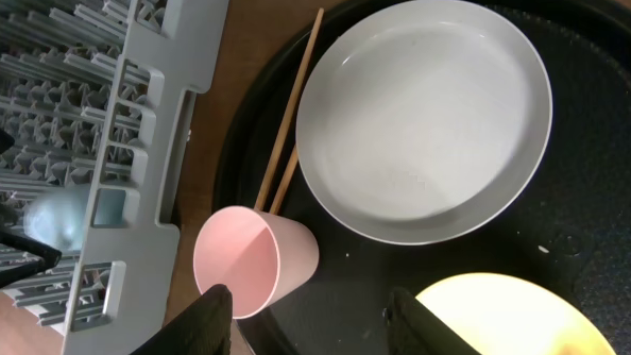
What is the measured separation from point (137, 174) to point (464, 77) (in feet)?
1.008

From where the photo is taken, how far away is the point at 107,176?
316mm

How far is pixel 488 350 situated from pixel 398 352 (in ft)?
0.642

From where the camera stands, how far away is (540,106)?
0.746ft

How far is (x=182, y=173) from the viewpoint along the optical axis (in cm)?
39.2

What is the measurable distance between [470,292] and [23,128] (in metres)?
0.645

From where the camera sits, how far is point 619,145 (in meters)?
0.219

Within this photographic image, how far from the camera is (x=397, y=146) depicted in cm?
28.1

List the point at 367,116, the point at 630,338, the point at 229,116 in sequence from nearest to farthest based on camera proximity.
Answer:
the point at 630,338 → the point at 367,116 → the point at 229,116

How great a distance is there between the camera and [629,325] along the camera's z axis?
0.682 feet

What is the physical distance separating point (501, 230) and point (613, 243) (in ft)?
0.197

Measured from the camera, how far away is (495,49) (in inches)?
9.74

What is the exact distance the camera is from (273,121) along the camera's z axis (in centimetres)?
33.9

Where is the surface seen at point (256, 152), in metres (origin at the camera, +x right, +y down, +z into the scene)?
(-0.059, -0.025, 0.344)

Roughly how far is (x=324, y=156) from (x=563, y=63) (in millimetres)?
185

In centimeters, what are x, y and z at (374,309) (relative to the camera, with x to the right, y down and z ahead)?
(4.7, 10.5, 27.5)

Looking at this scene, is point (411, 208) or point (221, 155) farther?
point (221, 155)

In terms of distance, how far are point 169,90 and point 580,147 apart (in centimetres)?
34.7

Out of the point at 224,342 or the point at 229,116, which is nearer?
the point at 224,342

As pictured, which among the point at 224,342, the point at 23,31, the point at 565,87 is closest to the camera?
the point at 224,342

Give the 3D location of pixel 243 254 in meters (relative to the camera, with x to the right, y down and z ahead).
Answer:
(-0.058, 0.062, 0.275)

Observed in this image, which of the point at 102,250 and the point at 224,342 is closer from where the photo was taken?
the point at 224,342

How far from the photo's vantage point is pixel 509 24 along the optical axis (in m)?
0.232
